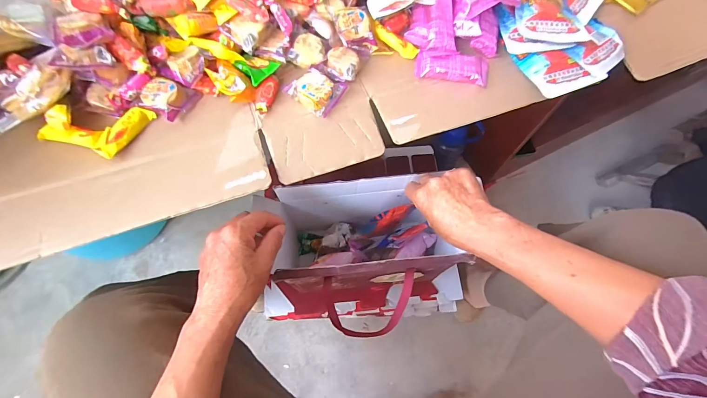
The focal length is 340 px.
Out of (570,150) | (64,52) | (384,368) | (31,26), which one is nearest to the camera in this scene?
(64,52)

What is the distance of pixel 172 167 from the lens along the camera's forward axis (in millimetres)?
376

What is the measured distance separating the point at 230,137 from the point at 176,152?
2.41 inches

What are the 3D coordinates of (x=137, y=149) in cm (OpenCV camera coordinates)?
(-24.2, -5.5, 37.6)

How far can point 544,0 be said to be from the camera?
460 mm

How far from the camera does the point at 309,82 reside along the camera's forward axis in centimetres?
39.8

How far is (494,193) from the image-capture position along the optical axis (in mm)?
873

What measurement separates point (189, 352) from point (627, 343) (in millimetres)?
348

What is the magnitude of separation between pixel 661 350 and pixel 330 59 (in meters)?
0.41

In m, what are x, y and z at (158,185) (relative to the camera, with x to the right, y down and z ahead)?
(-0.214, -0.015, 0.369)

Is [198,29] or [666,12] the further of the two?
[666,12]

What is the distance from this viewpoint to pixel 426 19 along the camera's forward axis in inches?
17.06

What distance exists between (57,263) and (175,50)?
67.2 cm

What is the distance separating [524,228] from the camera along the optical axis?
0.34 meters

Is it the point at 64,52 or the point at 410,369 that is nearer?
the point at 64,52

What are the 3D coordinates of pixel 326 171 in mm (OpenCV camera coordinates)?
(-33, -33, 408)

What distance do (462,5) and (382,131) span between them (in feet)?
0.65

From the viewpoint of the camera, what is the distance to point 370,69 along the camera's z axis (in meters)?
0.43

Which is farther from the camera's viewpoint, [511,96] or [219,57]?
[511,96]

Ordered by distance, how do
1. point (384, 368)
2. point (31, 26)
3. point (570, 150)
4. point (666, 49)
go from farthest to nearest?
1. point (570, 150)
2. point (384, 368)
3. point (666, 49)
4. point (31, 26)

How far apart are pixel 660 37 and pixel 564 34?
0.626 feet

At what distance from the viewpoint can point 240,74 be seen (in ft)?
1.28

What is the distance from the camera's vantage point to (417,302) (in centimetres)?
65.9
